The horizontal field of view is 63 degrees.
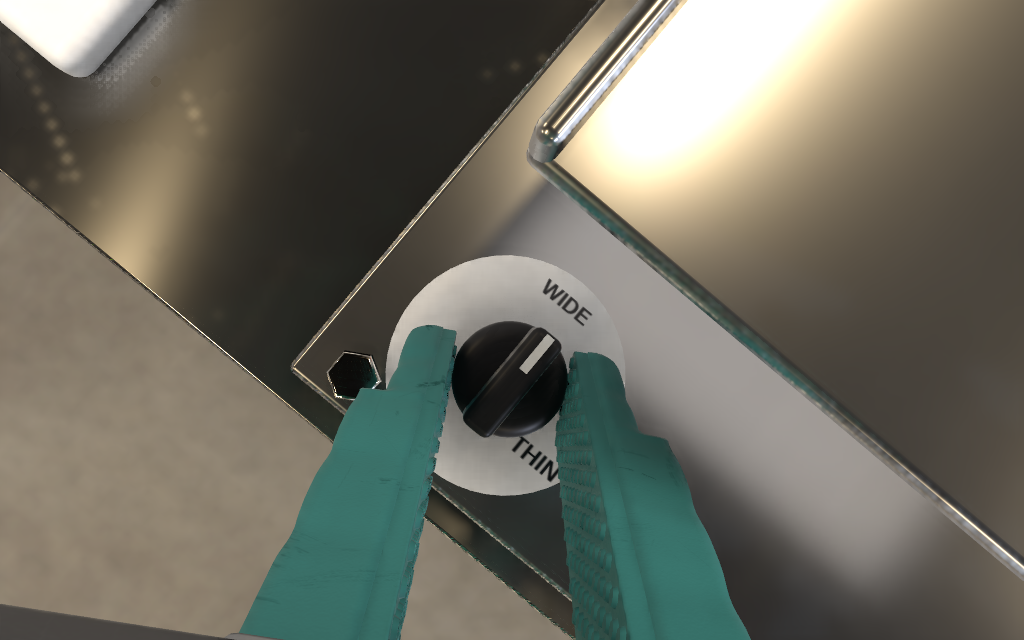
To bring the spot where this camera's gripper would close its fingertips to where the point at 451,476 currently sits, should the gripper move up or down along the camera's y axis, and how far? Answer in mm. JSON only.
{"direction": "down", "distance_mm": 25}

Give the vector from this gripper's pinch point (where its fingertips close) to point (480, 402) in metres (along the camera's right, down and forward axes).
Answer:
(-0.006, 0.002, -0.020)

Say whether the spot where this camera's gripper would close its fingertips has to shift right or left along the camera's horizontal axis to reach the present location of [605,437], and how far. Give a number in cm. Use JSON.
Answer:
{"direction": "right", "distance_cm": 1.9}

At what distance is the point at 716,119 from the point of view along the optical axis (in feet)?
0.364

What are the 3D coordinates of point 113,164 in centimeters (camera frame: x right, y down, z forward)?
(-10.7, -4.2, 22.6)

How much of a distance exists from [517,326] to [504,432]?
0.99 inches

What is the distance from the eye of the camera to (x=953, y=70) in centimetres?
11.3

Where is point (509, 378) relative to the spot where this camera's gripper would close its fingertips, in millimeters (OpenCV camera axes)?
(1, -3, -20)

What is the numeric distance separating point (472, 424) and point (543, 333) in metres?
0.026

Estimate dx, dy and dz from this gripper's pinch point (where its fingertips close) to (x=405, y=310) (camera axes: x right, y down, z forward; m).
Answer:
(-0.026, -0.018, 0.010)

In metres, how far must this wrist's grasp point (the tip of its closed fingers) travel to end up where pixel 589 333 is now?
0.028

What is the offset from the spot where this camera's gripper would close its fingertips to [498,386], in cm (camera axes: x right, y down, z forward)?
(-0.2, -0.1, -2.0)

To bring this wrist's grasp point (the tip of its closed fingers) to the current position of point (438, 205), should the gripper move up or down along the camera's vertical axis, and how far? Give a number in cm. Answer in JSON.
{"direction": "up", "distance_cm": 4.6}

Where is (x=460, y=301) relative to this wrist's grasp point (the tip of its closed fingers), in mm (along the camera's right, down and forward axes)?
(-12, -21, 10)

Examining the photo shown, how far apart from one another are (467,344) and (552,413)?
26 mm

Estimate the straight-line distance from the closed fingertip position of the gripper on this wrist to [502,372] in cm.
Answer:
2.0

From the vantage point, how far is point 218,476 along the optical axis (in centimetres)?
109.0

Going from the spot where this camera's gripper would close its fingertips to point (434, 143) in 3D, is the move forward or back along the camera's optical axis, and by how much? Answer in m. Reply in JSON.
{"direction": "forward", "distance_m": 0.023}

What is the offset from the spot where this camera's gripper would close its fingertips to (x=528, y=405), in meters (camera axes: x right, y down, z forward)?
(0.005, 0.004, -0.010)

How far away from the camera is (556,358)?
0.652ft
